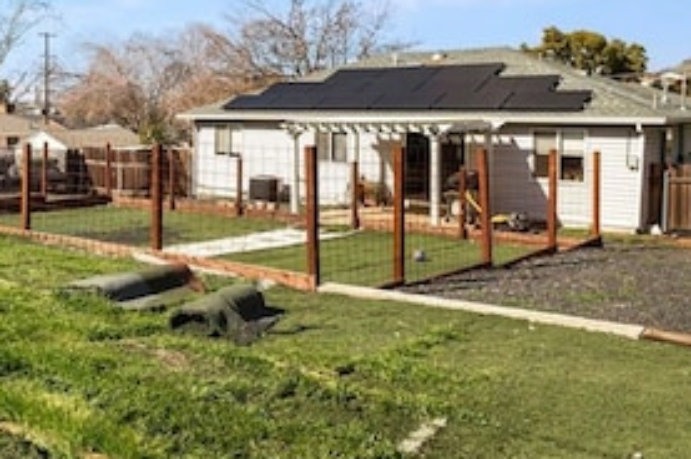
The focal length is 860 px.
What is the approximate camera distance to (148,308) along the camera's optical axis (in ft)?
23.8

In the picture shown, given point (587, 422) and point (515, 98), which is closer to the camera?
point (587, 422)

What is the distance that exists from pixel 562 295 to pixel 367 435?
5.54 meters

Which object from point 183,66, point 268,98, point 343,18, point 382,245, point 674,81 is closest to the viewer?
point 382,245

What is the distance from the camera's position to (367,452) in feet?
13.8

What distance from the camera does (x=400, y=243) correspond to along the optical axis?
386 inches

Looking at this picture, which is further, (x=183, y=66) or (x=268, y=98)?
(x=183, y=66)

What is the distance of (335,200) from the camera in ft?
66.3

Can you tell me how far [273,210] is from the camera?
17.8m

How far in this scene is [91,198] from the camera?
1880 centimetres

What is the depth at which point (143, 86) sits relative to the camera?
159 feet

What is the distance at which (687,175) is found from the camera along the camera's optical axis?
55.4 feet

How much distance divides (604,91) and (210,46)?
2597 cm

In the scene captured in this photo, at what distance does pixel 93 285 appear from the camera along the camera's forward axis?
7.50 metres

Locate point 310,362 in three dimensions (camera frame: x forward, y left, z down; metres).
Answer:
(5.89, 0.26, 0.88)

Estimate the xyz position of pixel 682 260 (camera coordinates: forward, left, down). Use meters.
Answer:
(13.22, -4.53, 0.36)

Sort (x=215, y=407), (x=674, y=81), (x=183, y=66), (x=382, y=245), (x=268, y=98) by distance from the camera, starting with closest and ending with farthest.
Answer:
(x=215, y=407), (x=382, y=245), (x=268, y=98), (x=674, y=81), (x=183, y=66)

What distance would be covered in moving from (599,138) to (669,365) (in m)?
11.4

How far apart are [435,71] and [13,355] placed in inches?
697

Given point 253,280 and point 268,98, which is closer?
point 253,280

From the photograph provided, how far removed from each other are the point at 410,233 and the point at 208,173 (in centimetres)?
778

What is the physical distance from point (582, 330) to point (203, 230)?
8398mm

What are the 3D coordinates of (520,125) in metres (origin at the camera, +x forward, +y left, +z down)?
(18.28, -3.41, -2.14)
